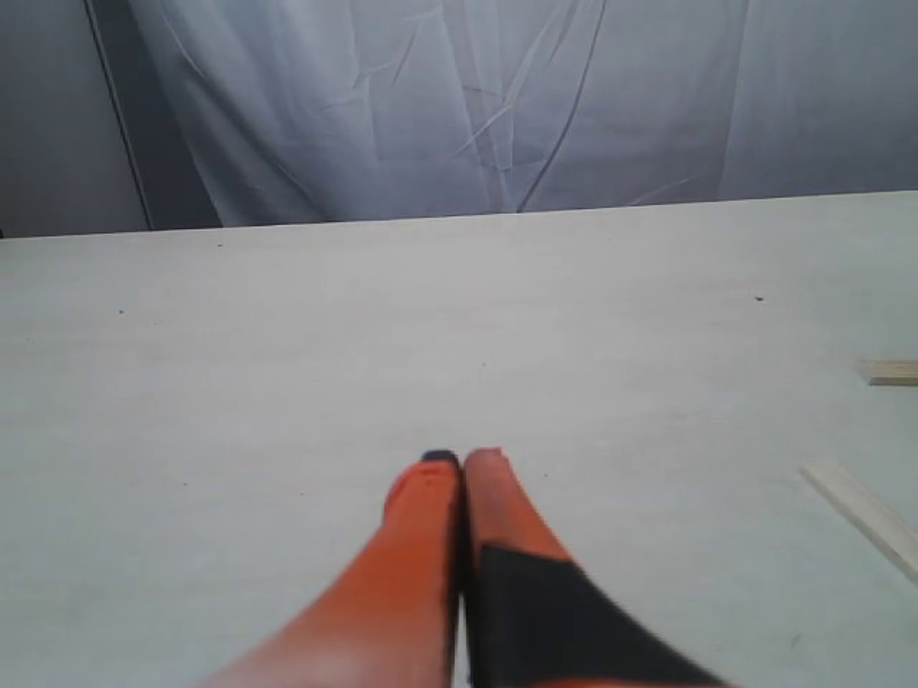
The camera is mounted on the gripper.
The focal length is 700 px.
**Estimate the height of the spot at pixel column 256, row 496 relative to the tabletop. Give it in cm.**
0.0

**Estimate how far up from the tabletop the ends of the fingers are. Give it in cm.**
18.1

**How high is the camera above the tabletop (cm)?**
26.9

